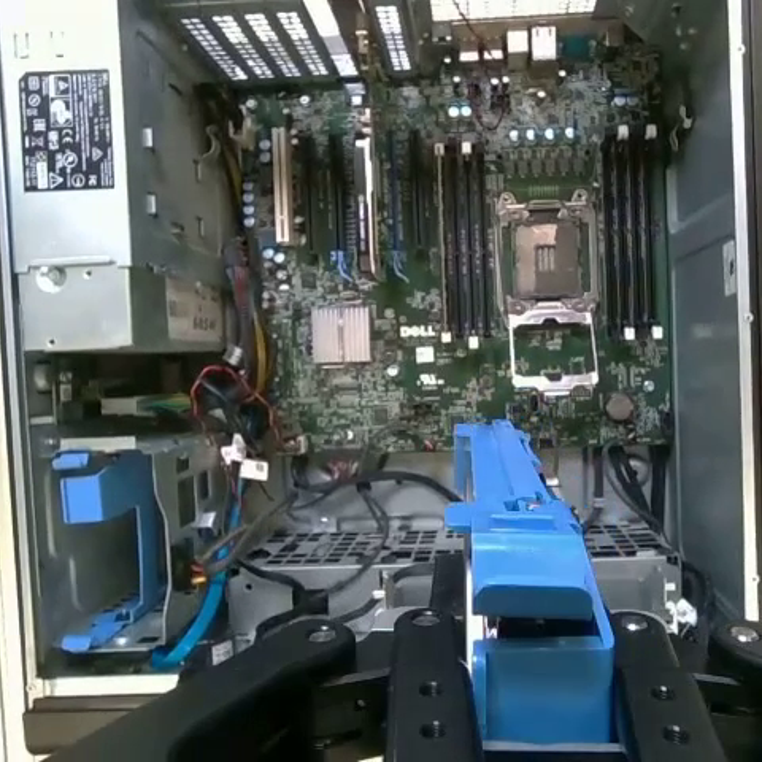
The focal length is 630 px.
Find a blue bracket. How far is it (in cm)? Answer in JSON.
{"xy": [543, 689], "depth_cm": 9.7}
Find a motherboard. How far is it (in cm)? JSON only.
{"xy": [454, 226], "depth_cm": 47.8}
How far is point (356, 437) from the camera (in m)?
0.492
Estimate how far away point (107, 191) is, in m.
0.340
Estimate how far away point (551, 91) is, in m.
0.472
